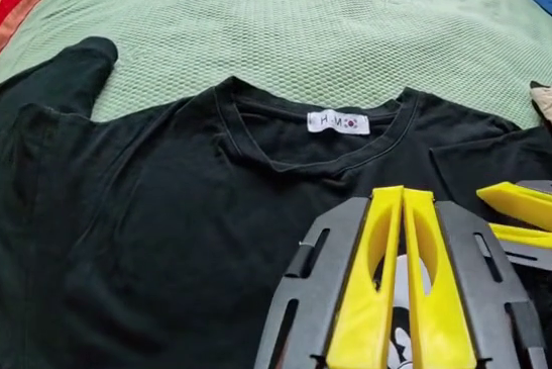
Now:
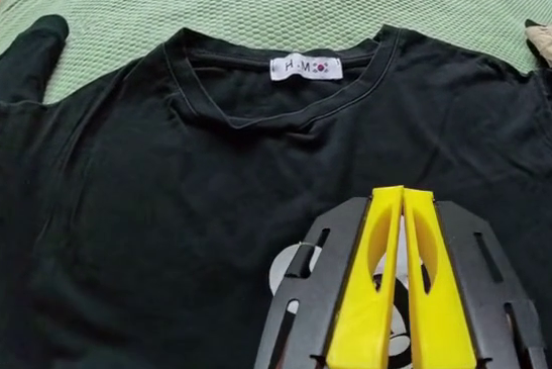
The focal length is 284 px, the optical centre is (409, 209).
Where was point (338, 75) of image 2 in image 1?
[366, 131]
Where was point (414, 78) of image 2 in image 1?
[431, 136]
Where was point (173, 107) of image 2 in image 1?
[220, 146]
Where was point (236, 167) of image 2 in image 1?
[276, 205]
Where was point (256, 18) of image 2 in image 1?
[295, 74]
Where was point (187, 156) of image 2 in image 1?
[231, 190]
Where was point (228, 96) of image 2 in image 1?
[270, 142]
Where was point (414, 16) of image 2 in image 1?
[431, 79]
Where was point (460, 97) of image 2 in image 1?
[471, 155]
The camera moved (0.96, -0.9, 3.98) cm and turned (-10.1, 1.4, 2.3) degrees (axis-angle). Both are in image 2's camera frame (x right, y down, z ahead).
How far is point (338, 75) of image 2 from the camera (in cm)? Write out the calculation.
In image 1: (366, 131)
Lens distortion: too large to triangulate
Depth by eye ≈ 28.8 cm
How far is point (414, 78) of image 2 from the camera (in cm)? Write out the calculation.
In image 1: (431, 136)
Lens distortion: too large to triangulate
Depth by eye ≈ 32.3 cm
